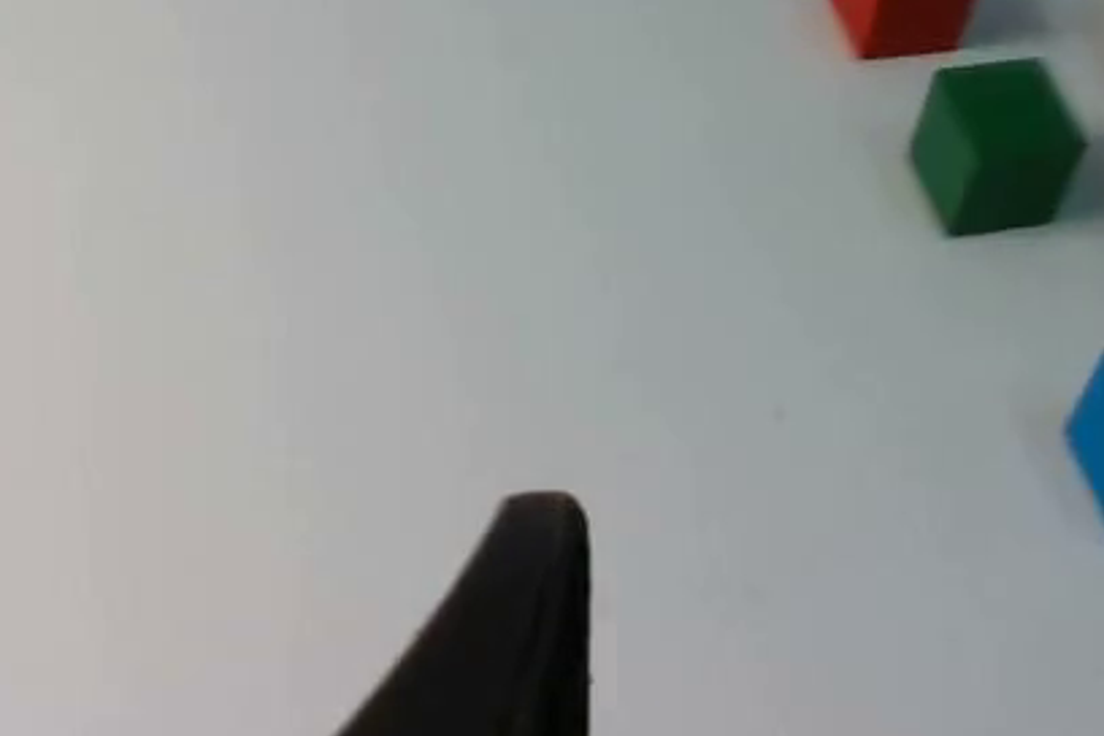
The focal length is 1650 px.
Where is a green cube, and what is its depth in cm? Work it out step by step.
Position in the image: (999, 142)
Edge pixels: (914, 157), (1080, 135)
Apparent size = sqrt((1080 - 914)**2 + (157 - 135)**2) = 167 px
True size ~ 7.0 cm
Depth = focal length * true size / apparent size = 1650 * 7.0 / 167 = 69.2 cm
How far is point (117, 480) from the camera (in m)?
0.563
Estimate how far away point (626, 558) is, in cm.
56.4
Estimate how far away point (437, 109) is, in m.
0.706
